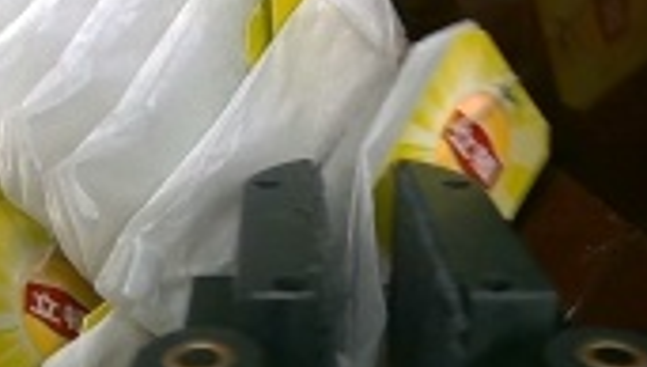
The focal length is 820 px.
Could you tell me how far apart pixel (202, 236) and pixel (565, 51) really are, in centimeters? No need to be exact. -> That's roughly 5 cm.
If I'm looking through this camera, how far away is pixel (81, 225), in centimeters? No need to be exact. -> 10 cm or so.
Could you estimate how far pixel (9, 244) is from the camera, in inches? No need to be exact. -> About 4 in from the camera.
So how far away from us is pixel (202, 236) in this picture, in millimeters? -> I'd estimate 100 mm.
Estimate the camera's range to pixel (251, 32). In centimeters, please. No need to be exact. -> 11 cm.
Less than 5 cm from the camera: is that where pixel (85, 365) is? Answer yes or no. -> no
